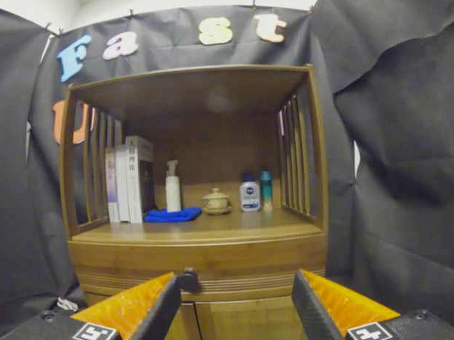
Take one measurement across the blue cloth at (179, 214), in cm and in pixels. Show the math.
True size ≈ 16.5 cm
Opposite edges: (143, 218), (201, 212)
Apparent size = sqrt((201 - 143)^2 + (218 - 212)^2) = 58 px
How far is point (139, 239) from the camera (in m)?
0.428
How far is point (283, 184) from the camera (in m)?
0.742
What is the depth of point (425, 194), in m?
0.593
